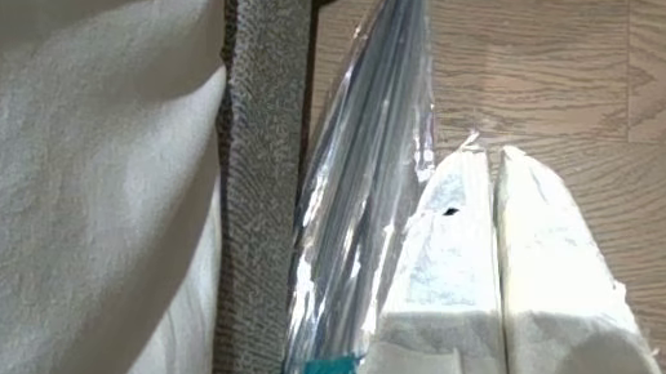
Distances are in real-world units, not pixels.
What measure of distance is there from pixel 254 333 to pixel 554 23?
0.418 meters

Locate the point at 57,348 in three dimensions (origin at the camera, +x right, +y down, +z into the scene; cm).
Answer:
(-6.6, 3.9, 20.9)

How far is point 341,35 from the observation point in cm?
72.9

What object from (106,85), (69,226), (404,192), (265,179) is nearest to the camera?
(69,226)

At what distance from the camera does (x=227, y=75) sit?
1.241 ft

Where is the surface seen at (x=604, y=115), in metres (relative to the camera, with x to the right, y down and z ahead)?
(0.228, -0.060, 0.693)

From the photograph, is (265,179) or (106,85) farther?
(265,179)

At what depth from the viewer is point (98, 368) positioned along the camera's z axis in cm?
23.8

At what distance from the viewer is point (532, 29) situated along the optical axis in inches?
28.18

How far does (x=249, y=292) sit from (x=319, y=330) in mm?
182

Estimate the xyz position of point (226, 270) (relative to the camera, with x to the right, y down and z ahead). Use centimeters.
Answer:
(-4.6, 3.7, 37.5)

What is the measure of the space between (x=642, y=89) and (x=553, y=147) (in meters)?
0.093

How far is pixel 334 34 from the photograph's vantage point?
730 millimetres

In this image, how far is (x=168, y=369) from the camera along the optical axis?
0.928 feet

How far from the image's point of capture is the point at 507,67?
71.0 cm

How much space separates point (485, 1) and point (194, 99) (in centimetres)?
46.2

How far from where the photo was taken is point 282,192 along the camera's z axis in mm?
502

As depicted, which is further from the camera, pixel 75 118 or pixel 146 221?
pixel 146 221

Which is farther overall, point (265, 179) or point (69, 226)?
point (265, 179)

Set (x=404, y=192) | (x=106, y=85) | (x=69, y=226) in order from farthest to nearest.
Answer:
(x=404, y=192)
(x=106, y=85)
(x=69, y=226)

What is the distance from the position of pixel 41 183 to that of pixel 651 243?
0.563 m

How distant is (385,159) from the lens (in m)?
0.673

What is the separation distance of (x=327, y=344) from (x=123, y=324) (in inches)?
13.97
